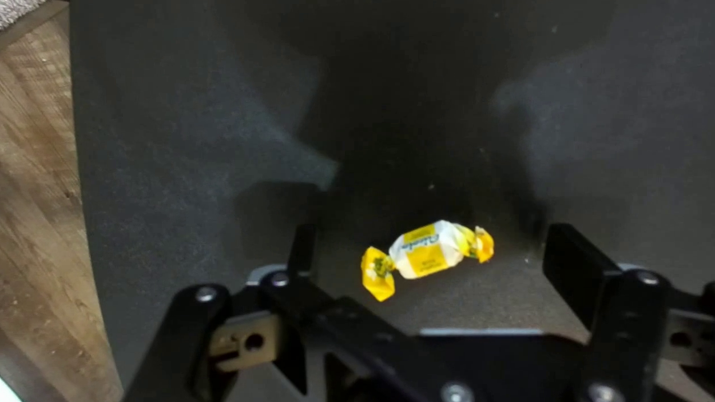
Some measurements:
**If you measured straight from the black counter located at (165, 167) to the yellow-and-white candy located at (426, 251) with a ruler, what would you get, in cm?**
10.5 centimetres.

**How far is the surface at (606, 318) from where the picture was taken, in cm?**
9.2 centimetres.

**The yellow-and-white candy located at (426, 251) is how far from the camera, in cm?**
15.4 centimetres.

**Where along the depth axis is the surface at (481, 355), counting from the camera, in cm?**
8.9 centimetres.

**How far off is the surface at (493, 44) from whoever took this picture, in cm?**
14.6 centimetres.

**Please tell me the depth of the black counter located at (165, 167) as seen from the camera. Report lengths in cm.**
16.2 centimetres.

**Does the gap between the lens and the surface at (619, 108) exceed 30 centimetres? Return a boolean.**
False

